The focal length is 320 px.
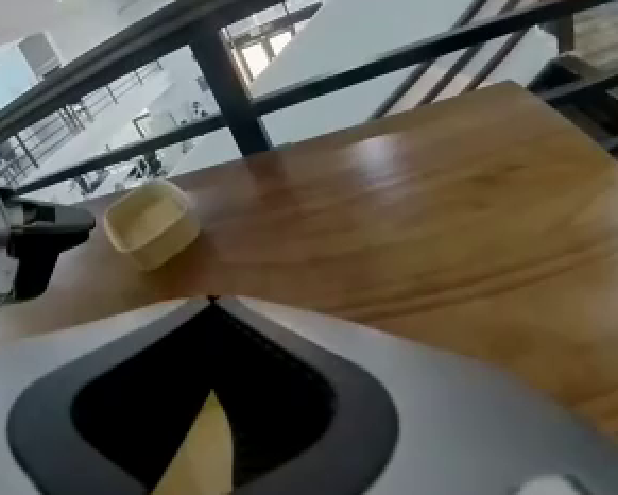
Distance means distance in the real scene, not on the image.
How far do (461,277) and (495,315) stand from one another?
0.136 ft

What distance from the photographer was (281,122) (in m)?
1.967

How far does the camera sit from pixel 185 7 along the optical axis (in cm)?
38.2

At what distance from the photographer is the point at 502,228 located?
28.0 cm

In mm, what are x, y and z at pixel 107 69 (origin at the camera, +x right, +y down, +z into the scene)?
(-362, -313, 444)

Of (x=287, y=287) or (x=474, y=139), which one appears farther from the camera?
(x=474, y=139)

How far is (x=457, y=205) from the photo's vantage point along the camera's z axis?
315 millimetres

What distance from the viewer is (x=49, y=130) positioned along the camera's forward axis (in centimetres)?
369.8

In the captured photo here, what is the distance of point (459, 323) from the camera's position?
24.3cm

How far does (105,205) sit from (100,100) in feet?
17.213

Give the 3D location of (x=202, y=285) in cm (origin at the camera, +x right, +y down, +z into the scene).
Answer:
(-11.2, 4.5, 34.6)

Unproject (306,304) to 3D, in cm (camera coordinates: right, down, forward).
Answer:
(-0.1, 5.0, 29.4)

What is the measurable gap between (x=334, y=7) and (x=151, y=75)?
15.983 feet

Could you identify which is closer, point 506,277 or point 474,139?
point 506,277

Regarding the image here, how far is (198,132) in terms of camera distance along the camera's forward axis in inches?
22.87

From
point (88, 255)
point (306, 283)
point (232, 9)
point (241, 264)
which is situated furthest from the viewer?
point (88, 255)

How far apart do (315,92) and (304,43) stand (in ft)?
4.724

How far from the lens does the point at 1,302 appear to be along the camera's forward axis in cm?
23.3

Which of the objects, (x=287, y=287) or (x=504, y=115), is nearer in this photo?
(x=287, y=287)

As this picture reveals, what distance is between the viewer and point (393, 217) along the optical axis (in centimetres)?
33.3

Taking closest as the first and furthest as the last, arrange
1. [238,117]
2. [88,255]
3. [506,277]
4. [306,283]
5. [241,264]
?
[506,277]
[306,283]
[241,264]
[88,255]
[238,117]

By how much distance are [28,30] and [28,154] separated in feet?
7.068

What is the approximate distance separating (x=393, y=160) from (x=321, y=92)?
0.722 feet
